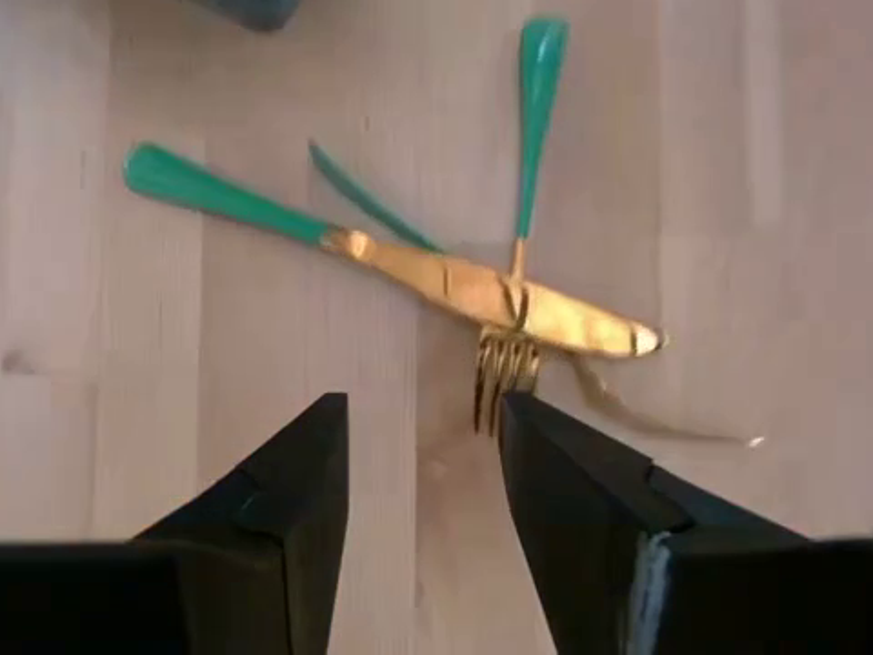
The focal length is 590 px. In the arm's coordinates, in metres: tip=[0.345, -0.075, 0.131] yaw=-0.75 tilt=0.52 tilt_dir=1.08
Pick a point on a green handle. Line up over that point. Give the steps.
Green handle: at (162, 175)
Where the gripper would land: (443, 418)
Error right in the picture ~ -0.120 m
Error up in the picture ~ 0.105 m
Picture right, in the arm's axes = (cos(yaw), sin(yaw)) = (cos(-0.75), sin(-0.75)) = (0.732, -0.682)
Picture up, in the arm's axes = (-sin(yaw), cos(yaw)) = (0.682, 0.732)
Move = error right * picture right + error up * picture up = -0.120 * (0.732, -0.682) + 0.105 * (0.682, 0.732) = (-0.016, 0.159) m
New position = tip + move = (0.345, -0.075) + (-0.016, 0.159) = (0.329, 0.084) m
Length of the move = sqrt((-0.016)**2 + 0.159**2) = 0.160 m
Lined up before moving (within 0.02 m)? 0.160 >= 0.02, so no
